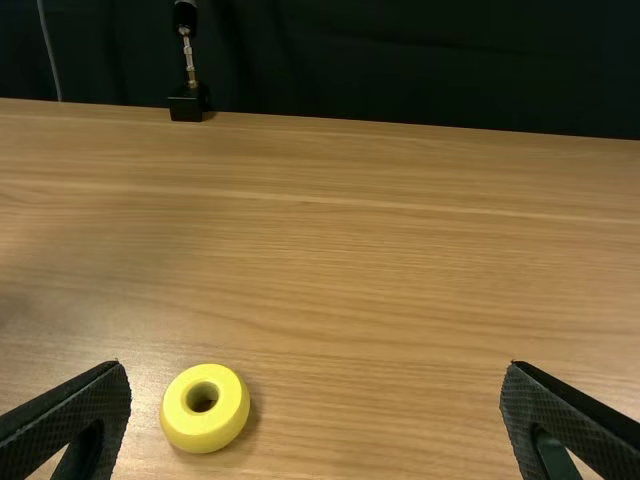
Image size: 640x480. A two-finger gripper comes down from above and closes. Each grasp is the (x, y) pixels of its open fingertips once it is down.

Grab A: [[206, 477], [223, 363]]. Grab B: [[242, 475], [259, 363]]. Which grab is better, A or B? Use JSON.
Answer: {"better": "A", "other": "slips"}

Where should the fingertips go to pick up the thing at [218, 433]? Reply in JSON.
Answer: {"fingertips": [[144, 439], [266, 392]]}

